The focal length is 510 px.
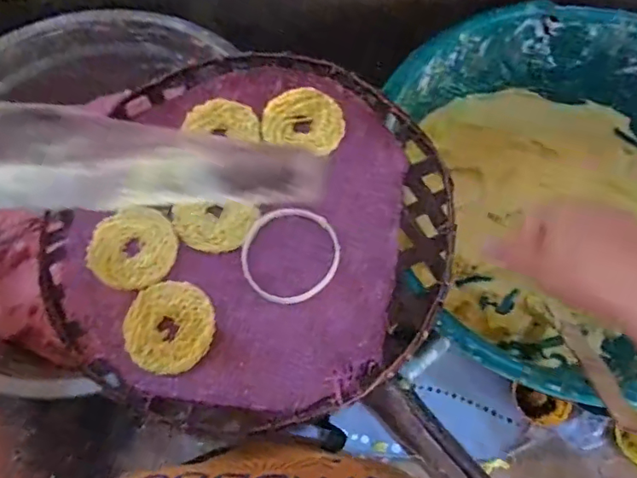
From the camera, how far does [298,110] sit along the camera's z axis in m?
0.521

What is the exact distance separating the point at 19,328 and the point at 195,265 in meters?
0.236

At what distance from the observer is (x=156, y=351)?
43.6 cm

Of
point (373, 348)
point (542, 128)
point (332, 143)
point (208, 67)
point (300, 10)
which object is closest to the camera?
point (373, 348)

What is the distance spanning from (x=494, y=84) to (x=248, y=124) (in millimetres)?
346

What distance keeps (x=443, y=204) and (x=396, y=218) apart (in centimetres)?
4.9

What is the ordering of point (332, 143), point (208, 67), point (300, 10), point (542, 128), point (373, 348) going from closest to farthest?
point (373, 348), point (332, 143), point (208, 67), point (542, 128), point (300, 10)

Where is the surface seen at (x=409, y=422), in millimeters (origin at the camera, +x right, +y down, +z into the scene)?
(94, 190, 530)

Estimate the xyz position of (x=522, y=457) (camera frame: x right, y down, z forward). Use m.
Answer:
(0.226, 0.241, 0.567)

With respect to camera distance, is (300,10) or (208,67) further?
(300,10)

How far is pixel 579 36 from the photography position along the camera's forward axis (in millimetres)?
607

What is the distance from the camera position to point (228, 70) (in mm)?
556

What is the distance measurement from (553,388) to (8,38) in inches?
25.78

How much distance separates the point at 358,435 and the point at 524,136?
0.419 metres

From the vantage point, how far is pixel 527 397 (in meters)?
0.580

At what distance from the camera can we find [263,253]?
18.50 inches

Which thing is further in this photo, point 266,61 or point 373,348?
point 266,61

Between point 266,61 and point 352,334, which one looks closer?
point 352,334

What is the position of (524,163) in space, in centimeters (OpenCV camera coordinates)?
(25.5, -9.3, 63.3)

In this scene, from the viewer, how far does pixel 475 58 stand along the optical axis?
632 mm

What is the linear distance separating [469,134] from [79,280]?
484 millimetres

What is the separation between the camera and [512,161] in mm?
636

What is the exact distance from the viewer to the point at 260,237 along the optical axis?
0.476m
